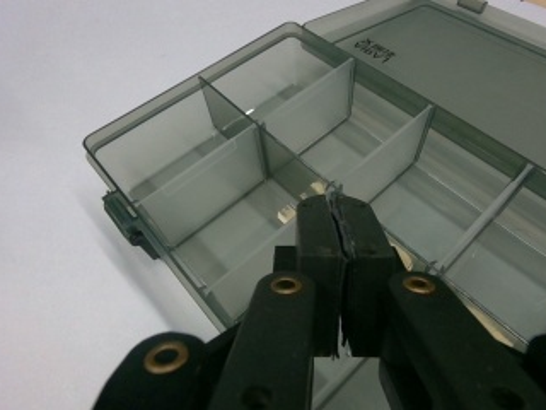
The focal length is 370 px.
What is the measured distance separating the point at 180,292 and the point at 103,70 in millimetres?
181

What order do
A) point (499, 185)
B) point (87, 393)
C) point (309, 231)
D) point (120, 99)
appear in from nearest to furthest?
point (309, 231) → point (87, 393) → point (499, 185) → point (120, 99)

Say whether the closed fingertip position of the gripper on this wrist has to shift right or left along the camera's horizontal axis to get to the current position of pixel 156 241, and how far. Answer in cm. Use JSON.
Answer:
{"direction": "left", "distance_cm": 6.1}

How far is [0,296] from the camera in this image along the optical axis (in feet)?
0.593

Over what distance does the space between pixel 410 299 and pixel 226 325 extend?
0.249ft

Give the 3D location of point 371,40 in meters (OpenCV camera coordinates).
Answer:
(0.067, -0.112, 0.247)

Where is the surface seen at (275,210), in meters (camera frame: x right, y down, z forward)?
(0.002, 0.003, 0.189)

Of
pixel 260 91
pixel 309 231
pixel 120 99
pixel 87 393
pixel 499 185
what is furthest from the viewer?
pixel 120 99

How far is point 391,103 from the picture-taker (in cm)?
18.3

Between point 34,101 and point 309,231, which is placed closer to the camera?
point 309,231

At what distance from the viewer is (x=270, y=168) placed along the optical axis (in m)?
0.191

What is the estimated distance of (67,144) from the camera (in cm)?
23.1

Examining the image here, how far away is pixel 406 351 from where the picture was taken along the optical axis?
0.200 feet

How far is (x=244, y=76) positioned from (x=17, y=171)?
0.142 metres

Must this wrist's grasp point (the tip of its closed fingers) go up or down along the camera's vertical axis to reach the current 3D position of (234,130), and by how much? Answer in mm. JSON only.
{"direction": "up", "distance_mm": 45}

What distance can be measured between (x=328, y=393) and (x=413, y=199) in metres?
0.100

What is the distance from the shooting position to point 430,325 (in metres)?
0.058

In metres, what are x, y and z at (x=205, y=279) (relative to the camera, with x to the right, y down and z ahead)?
(-0.031, 0.034, 0.174)

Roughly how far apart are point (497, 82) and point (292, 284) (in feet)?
0.725

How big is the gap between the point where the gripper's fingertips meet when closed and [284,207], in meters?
0.079

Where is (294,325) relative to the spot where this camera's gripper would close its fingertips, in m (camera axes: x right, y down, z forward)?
(-0.013, 0.013, -0.052)

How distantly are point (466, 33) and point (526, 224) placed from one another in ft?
0.493

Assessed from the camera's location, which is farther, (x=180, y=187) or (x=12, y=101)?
(x=12, y=101)

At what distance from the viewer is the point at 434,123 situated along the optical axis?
168mm

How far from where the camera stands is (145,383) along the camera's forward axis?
2.10 inches

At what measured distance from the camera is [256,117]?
22.7cm

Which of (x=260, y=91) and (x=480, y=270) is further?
(x=260, y=91)
